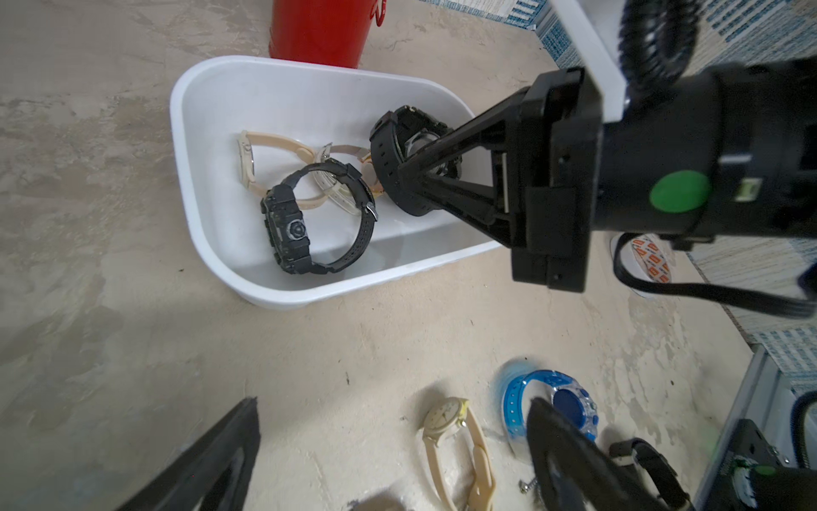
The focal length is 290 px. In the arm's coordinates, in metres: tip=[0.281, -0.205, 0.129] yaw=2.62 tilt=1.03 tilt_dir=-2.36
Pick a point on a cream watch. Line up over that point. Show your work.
Cream watch: pixel (449, 416)
Spot straight below the gripper: (327, 413)
Gap right in the image ~ 0.079 m
Gap up in the image ~ -0.002 m
Image right, in the arm's axes = (cos(yaw), sin(yaw)) = (cos(2.62), sin(2.62)) = (-0.867, 0.498)
Image up, in the arm's axes = (-sin(yaw), cos(yaw)) = (-0.498, -0.867)
Move = gap right * image right + gap up * image up = 0.079 * (-0.867, 0.498) + (-0.002) * (-0.498, -0.867) = (-0.067, 0.041) m
New position = tip + move = (0.281, -0.205) + (-0.067, 0.041) = (0.214, -0.164) m
Distance to move = sqrt((-0.067)**2 + 0.041**2) = 0.079 m
Already lined up (within 0.02 m)? 0.079 >= 0.02, so no
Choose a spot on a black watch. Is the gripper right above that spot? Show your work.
Black watch: pixel (285, 224)
Spot straight below the gripper: (327, 413)
Gap right in the image ~ -0.045 m
Gap up in the image ~ 0.094 m
Image right, in the arm's axes = (cos(yaw), sin(yaw)) = (cos(2.62), sin(2.62)) = (-0.867, 0.498)
Image up, in the arm's axes = (-sin(yaw), cos(yaw)) = (-0.498, -0.867)
Move = gap right * image right + gap up * image up = -0.045 * (-0.867, 0.498) + 0.094 * (-0.498, -0.867) = (-0.008, -0.104) m
New position = tip + move = (0.281, -0.205) + (-0.008, -0.104) = (0.273, -0.309) m
Distance to move = sqrt((-0.008)**2 + (-0.104)**2) = 0.104 m
Lined up (within 0.02 m)? 0.104 >= 0.02, so no
